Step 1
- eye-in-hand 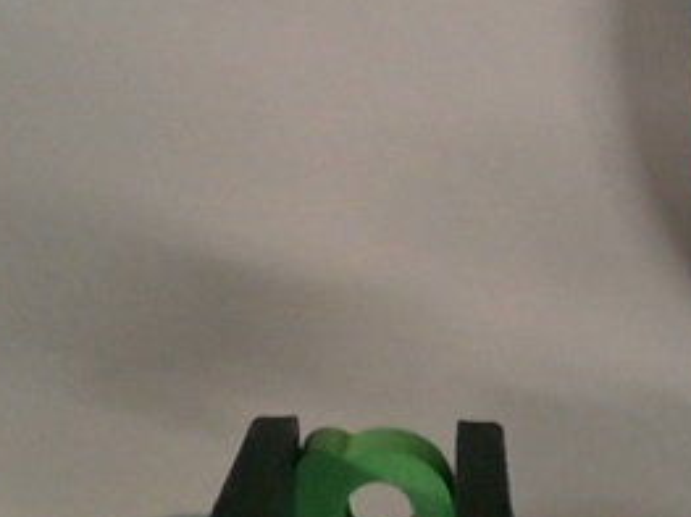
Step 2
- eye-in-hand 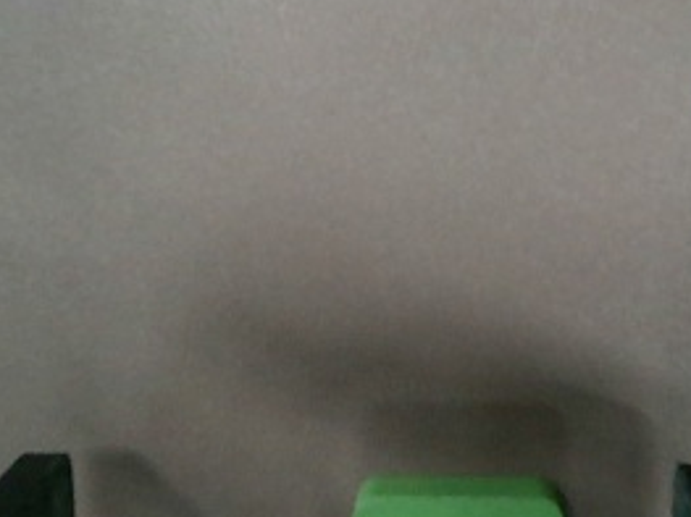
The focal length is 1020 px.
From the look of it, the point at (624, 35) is 143mm from the camera.
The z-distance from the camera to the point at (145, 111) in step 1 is 211mm.
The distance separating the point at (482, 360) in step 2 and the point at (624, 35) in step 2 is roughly 53mm.
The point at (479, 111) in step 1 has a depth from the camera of 205mm.
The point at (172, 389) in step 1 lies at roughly 229mm from the camera.
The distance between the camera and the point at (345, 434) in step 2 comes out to 161mm.
